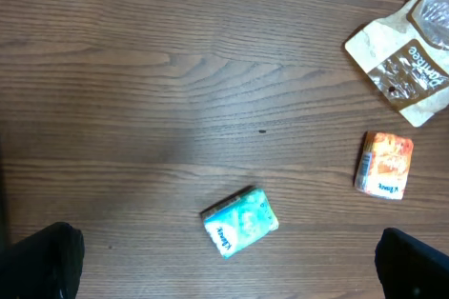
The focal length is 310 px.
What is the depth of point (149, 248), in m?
0.354
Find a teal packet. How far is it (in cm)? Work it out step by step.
Location: (240, 220)
Edges: (211, 237), (269, 206)
Span in pixels = sqrt((269 - 211)^2 + (237 - 206)^2) = 66 px
Actual span: about 7.2 cm
Depth = focal length * actual span / span in pixels = 310 * 7.2 / 66 = 33.8 cm
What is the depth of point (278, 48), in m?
0.368
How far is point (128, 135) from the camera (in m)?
0.343
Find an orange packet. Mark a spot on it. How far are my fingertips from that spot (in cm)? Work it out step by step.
Where the fingertips would meet: pixel (223, 241), depth: about 9.5 cm
Orange packet: pixel (382, 172), depth: about 36.8 cm
Forward = object depth - fingertip depth = 36.8 - 9.5 = 27.3 cm
Right of the fingertips: about 18.7 cm
Down from the fingertips: about 1.5 cm
Distance = sqrt(forward^2 + right^2 + down^2) = sqrt(27.3^2 + 18.7^2 + 1.5^2) = 33.1 cm
